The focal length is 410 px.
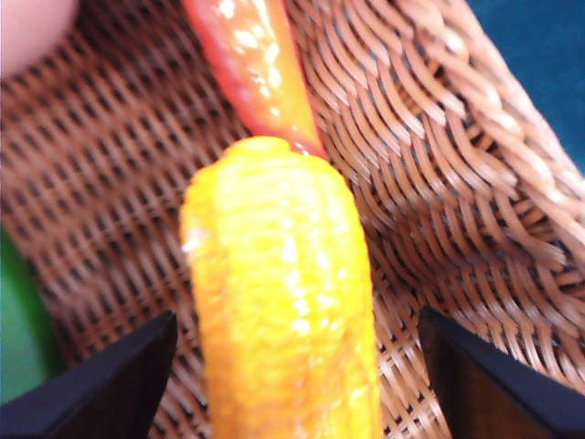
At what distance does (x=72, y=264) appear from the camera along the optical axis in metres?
0.142

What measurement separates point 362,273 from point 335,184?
0.025m

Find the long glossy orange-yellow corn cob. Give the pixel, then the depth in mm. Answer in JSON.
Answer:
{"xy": [278, 303], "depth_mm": 95}

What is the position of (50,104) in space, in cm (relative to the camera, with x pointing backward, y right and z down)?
(-14.3, -8.5, -4.0)

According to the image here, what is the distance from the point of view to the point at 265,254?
95 millimetres

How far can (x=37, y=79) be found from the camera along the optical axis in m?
0.144

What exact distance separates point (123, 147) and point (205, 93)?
34 mm

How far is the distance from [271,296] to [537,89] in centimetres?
13.8

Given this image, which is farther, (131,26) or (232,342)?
(131,26)

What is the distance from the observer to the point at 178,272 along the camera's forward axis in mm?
144

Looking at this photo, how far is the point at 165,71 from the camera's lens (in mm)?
146

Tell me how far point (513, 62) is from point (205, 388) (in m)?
0.167

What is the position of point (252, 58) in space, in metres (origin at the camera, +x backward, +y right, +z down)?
(-0.117, -0.013, -0.045)

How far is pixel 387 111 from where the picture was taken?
0.385ft

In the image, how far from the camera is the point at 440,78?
0.335ft

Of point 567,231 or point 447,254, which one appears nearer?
point 567,231

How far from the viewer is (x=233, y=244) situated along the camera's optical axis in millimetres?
96

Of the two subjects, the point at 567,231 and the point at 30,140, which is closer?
the point at 567,231
